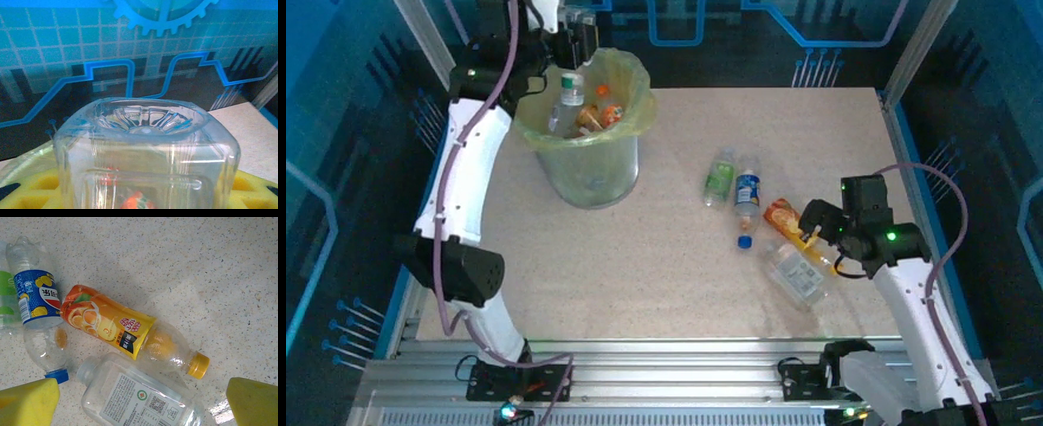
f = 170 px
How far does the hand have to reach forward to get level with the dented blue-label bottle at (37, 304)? ~16 centimetres.
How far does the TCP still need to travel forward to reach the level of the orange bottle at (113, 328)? ~12 centimetres.
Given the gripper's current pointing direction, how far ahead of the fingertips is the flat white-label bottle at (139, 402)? ~7 centimetres.
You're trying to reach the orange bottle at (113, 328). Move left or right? Left.
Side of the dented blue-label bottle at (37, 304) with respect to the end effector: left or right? Left.
